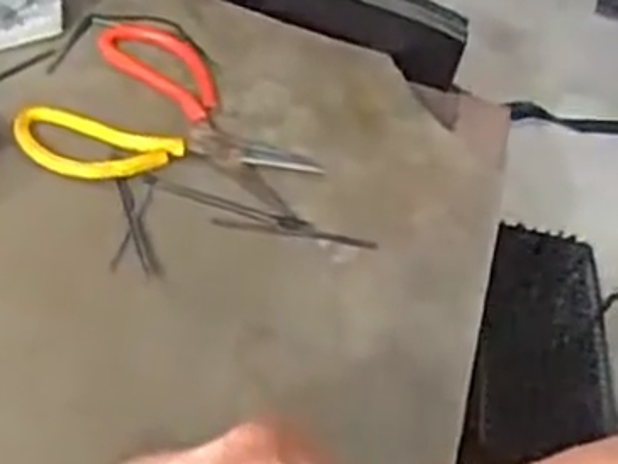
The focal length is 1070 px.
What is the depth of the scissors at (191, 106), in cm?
70.0
